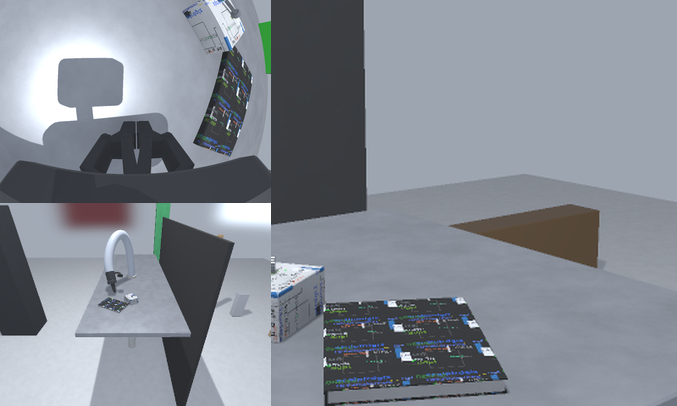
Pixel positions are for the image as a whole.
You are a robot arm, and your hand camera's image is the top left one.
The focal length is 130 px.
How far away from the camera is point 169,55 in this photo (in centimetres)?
13.3

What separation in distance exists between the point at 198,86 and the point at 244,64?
140 mm

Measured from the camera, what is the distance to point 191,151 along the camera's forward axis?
0.16 meters

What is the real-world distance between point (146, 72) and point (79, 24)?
0.256 feet

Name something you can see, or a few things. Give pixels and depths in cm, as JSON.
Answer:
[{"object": "bolt", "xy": [234, 12], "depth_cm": 10.9}, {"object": "box", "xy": [214, 25], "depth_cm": 11.3}, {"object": "book", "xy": [226, 105], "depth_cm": 16.5}]

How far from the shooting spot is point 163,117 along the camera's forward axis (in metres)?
0.14

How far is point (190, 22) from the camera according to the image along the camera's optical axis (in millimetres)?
138

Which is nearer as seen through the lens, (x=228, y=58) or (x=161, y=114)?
(x=161, y=114)

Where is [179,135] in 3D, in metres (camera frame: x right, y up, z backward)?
(0.053, -0.040, -0.149)

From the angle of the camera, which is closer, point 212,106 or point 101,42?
point 101,42

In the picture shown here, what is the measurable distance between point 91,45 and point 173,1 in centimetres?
11.7

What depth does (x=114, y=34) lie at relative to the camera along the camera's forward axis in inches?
4.33

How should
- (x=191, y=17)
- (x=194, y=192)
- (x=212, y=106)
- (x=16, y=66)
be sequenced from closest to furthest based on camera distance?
(x=194, y=192) → (x=16, y=66) → (x=191, y=17) → (x=212, y=106)

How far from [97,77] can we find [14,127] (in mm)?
93

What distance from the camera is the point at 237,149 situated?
0.23m

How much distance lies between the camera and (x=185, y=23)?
0.14 meters

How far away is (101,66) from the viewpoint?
0.359ft

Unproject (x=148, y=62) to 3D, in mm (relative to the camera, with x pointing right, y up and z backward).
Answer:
(13, 38, -125)
